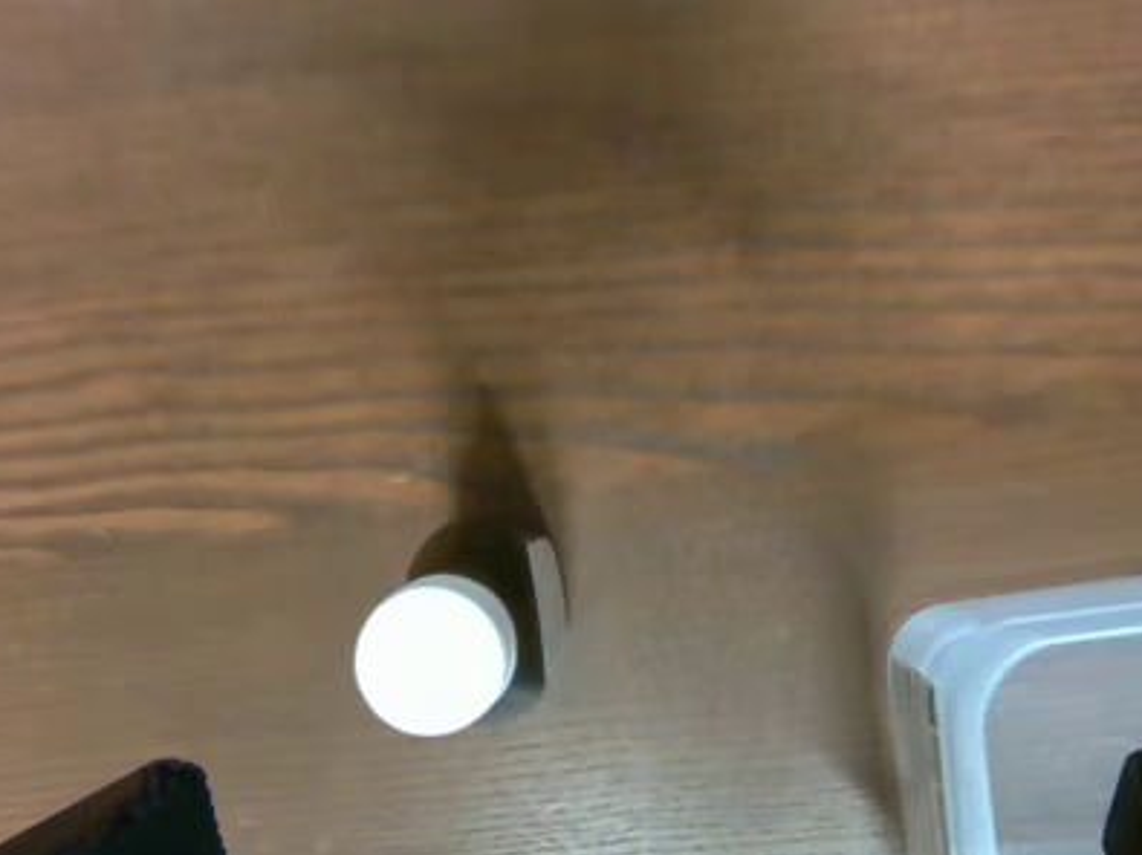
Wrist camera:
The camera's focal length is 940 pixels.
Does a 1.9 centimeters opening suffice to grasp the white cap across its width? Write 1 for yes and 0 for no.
0
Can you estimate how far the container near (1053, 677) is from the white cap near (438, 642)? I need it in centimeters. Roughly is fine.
21 centimeters
